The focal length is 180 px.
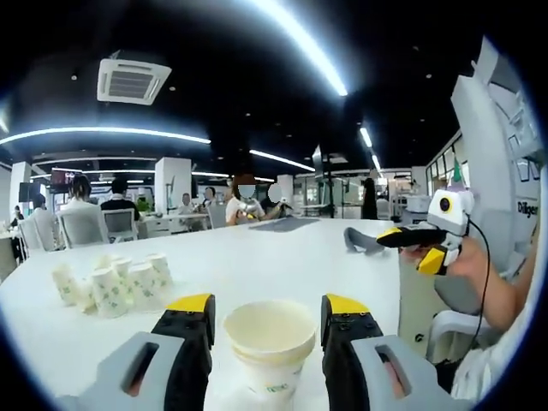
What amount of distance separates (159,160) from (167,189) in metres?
2.134

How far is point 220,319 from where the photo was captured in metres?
0.257

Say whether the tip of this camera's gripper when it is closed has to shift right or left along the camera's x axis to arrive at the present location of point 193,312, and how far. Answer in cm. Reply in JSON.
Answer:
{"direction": "left", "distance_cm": 4.2}

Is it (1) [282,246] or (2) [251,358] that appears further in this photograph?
(1) [282,246]

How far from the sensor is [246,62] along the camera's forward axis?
1.656 m

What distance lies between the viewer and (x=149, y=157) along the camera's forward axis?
4.663 meters

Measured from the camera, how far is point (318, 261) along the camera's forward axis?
544 mm

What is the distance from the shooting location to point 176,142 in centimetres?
401.5

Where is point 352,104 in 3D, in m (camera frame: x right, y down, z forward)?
(1.422, -1.946, 2.567)

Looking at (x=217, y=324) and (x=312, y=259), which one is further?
(x=312, y=259)

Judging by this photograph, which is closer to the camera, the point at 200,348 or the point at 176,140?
the point at 200,348

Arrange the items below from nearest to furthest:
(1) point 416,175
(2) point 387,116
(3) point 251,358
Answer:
(3) point 251,358 → (2) point 387,116 → (1) point 416,175

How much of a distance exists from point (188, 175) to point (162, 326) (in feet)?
20.281

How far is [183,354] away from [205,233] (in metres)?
1.141

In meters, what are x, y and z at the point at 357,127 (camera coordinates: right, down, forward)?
(1.928, -1.977, 3.443)

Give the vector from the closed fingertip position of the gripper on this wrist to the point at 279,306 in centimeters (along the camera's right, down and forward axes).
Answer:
(0.9, 3.5, 3.0)

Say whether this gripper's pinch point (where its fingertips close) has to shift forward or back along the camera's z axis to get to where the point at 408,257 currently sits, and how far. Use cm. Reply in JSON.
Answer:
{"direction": "forward", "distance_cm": 10.4}

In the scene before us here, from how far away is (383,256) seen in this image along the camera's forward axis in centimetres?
52.3

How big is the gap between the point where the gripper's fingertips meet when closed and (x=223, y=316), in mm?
205

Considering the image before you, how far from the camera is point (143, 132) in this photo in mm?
2794

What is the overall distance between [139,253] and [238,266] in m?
0.446

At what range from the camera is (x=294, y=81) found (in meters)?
2.105

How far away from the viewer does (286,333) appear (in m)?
0.125

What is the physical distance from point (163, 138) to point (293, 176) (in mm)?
4055

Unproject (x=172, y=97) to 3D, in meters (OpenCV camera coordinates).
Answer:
(-1.564, -1.843, 2.094)

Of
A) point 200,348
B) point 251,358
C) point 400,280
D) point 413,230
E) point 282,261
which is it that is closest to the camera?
point 200,348

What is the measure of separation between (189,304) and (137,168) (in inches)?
258.43
